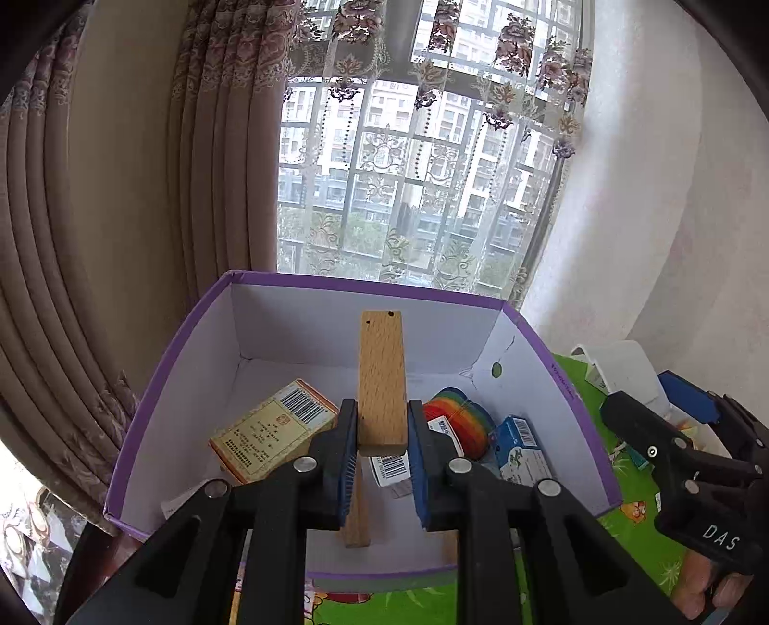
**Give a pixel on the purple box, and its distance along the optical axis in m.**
column 539, row 345, 0.247 m

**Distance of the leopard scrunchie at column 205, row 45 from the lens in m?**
no leopard scrunchie in this image

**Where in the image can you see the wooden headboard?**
not visible

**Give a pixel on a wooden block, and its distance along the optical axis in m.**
column 381, row 380, 0.120 m

